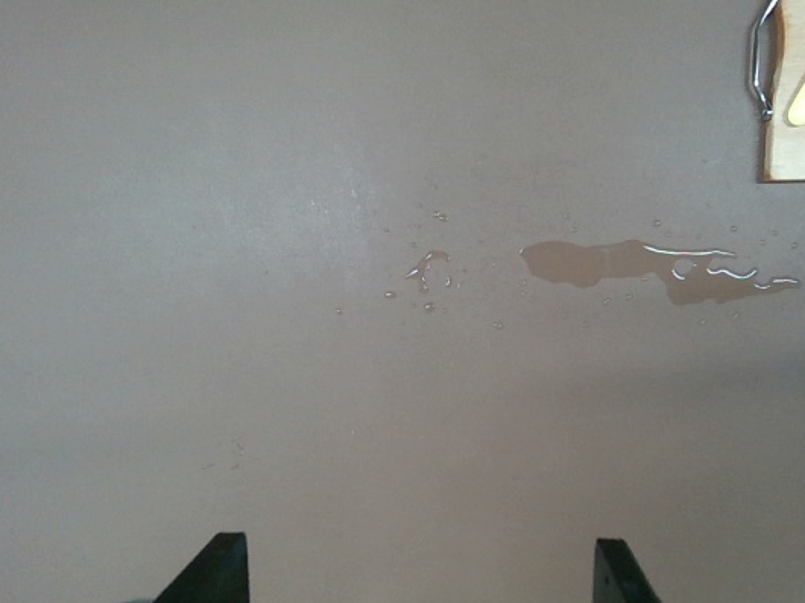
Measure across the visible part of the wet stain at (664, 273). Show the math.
True span ≈ 28.7 cm
Edges: (522, 257), (797, 288)
Apparent span = √((797 − 522)² + (288 − 257)²) = 277 px
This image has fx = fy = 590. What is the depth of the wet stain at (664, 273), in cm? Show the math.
Depth = focal length × true span / apparent span = 590 × 28.7 / 277 = 61.1 cm
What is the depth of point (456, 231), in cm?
60.6
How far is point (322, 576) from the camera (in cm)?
68.1
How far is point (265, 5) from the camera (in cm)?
56.9
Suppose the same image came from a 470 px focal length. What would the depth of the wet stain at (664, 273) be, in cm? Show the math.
Depth = focal length × true span / apparent span = 470 × 28.7 / 277 = 48.7 cm
